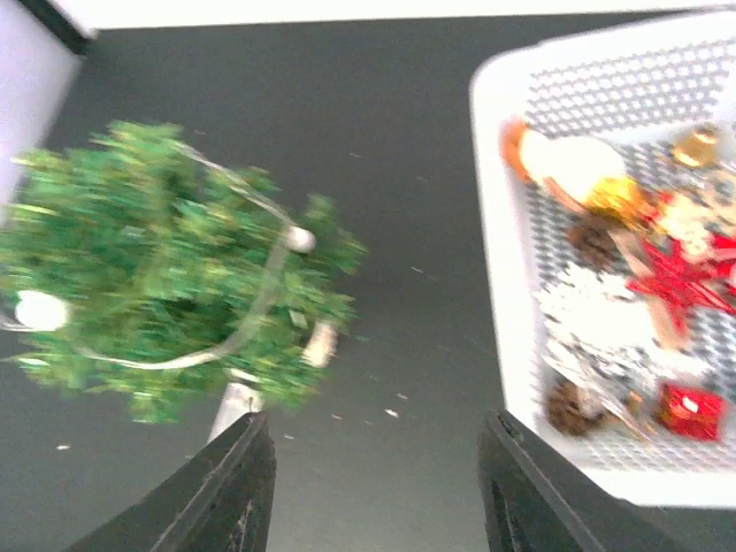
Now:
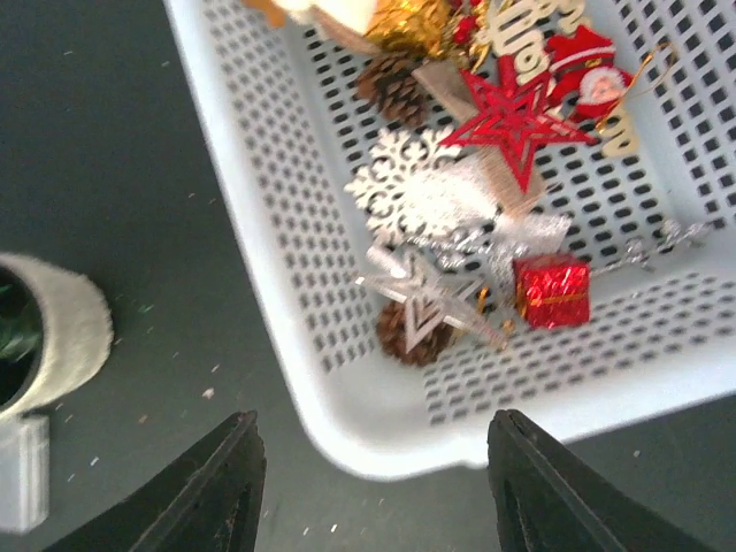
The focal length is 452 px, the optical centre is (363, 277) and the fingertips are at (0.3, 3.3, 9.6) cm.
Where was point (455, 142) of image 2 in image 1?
[631, 287]
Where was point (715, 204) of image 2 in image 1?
out of view
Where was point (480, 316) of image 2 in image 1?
[629, 415]
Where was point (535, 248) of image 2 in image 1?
[680, 379]
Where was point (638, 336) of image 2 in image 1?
out of view
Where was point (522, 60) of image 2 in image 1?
[691, 246]
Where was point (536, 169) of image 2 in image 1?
[686, 322]
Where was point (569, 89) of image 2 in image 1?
[722, 273]
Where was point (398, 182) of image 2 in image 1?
[577, 302]
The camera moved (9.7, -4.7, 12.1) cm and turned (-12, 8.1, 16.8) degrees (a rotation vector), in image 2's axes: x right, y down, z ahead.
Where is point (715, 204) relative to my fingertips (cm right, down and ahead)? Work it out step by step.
Match in image 1: out of view, so can't triangulate
Depth by eye ≈ 24.4 cm
Right of the camera ≈ 19.3 cm
Down from the camera ≈ -4.0 cm
Offset = (right, down, depth) − fingertips = (19.3, -4.0, 24.4) − (0.3, 3.3, 9.6) = (19.0, -7.3, 14.8) cm
Between the fingers? no
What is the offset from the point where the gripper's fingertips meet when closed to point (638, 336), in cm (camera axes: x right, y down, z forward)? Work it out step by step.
Match in image 1: out of view, so can't triangulate
Depth by eye ≈ 20.5 cm
Right of the camera ≈ 12.7 cm
Down from the camera ≈ 2.7 cm
Offset = (right, down, depth) − fingertips = (12.7, 2.7, 20.5) − (0.3, 3.3, 9.6) = (12.4, -0.6, 10.9) cm
Between the fingers? no
